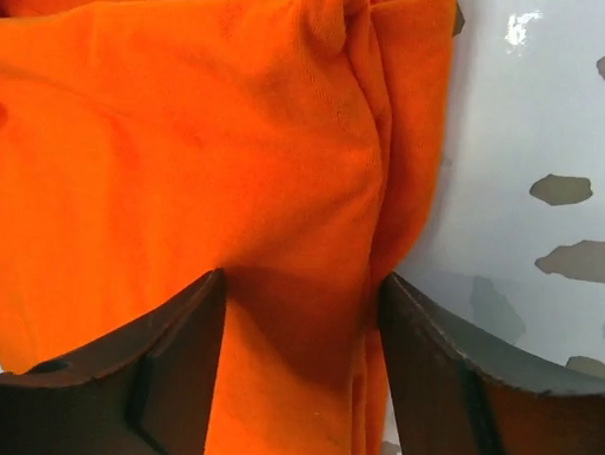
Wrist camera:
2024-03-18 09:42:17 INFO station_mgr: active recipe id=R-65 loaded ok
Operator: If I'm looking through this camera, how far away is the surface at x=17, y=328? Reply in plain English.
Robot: From where the picture was taken, the surface at x=17, y=328 is about 224 mm away.
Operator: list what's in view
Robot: orange cloth, two dark gripper fingers, white surface with grey spots
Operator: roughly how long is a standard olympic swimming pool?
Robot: An Olympic swimming pool is 50 metres long.
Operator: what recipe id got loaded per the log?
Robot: The loaded recipe id is R-65.
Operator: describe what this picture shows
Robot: A close-up of a bright orange, partly folded cloth on a white surface with grey spots, with two dark gripper fingers at the bottom edge.
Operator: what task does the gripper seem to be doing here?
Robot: It looks like it's handling or folding a piece of orange fabric.
